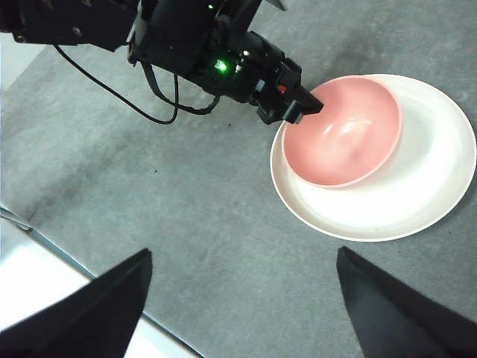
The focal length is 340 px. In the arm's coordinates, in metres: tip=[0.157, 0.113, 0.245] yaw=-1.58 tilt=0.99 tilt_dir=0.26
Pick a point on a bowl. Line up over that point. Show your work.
Bowl: pixel (343, 139)
Spot straight below the gripper: (338, 339)
Offset right in the picture: about 0.037 m
Offset up in the picture: about 0.205 m
Picture right, in the arm's axes = (cos(yaw), sin(yaw)) = (cos(-1.58), sin(-1.58)) = (-0.009, -1.000)
Picture up, in the arm's axes = (-sin(yaw), cos(yaw)) = (1.000, -0.009)
Move = offset right * picture right + offset up * picture up = 0.037 * (-0.009, -1.000) + 0.205 * (1.000, -0.009) = (0.205, -0.039) m
Target = tip + move = (0.157, 0.113) + (0.205, -0.039) = (0.362, 0.074) m
Distance to move = sqrt(0.205^2 + (-0.039)^2) = 0.209 m
Already lined up (within 0.02 m)? 0.209 >= 0.02, so no
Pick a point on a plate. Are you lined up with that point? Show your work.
Plate: pixel (417, 187)
Spot straight below the gripper: (338, 339)
Offset right in the picture: about 0.097 m
Offset up in the picture: about 0.132 m
Picture right, in the arm's axes = (cos(yaw), sin(yaw)) = (cos(-1.58), sin(-1.58)) = (-0.009, -1.000)
Picture up, in the arm's axes = (-sin(yaw), cos(yaw)) = (1.000, -0.009)
Move = offset right * picture right + offset up * picture up = 0.097 * (-0.009, -1.000) + 0.132 * (1.000, -0.009) = (0.131, -0.098) m
Target = tip + move = (0.157, 0.113) + (0.131, -0.098) = (0.288, 0.015) m
Distance to move = sqrt(0.131^2 + (-0.098)^2) = 0.164 m
Lined up (within 0.02 m)? 0.164 >= 0.02, so no
